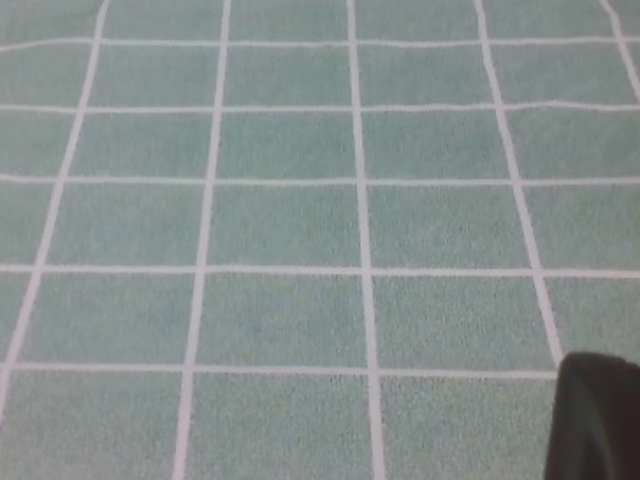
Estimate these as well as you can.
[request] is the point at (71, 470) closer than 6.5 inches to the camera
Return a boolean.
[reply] false
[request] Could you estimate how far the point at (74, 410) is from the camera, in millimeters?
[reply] 259 millimeters
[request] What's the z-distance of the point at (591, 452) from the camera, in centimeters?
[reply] 9.9 centimeters
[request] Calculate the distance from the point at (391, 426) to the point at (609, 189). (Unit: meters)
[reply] 0.109 meters
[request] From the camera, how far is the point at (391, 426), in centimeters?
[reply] 25.8 centimeters
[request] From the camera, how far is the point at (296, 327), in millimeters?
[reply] 279 millimeters
